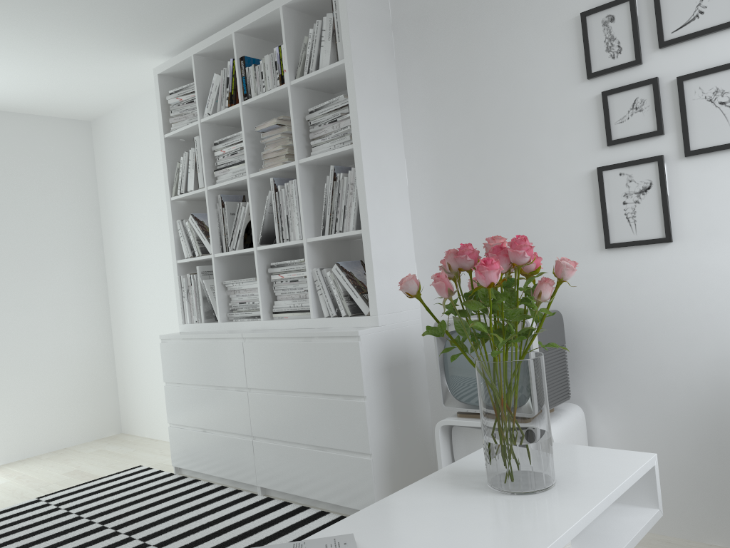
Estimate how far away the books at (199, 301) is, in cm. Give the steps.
Opposite edges: (196, 274), (200, 323)
Physical size ≈ 28.7 cm
Size in pixels = √((200 − 196)² + (323 − 274)²) = 49 px
Focal length ≈ 630 px
Depth = focal length × physical size / size in pixels = 630 × 28.7 / 49 = 369.0 cm
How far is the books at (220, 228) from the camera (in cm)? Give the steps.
Opposite edges: (218, 197), (224, 252)
Physical size ≈ 31.4 cm
Size in pixels = √((224 − 218)² + (252 − 197)²) = 55 px
Depth = focal length × physical size / size in pixels = 630 × 31.4 / 55 = 359.7 cm
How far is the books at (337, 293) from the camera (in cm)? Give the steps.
Opposite edges: (329, 269), (346, 315)
Physical size ≈ 23.3 cm
Size in pixels = √((346 − 329)² + (315 − 269)²) = 49 px
Depth = focal length × physical size / size in pixels = 630 × 23.3 / 49 = 299.6 cm
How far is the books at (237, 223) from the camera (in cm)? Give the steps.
Opposite edges: (244, 201), (233, 251)
Physical size ≈ 28.7 cm
Size in pixels = √((244 − 233)² + (251 − 201)²) = 51 px
Depth = focal length × physical size / size in pixels = 630 × 28.7 / 51 = 354.5 cm
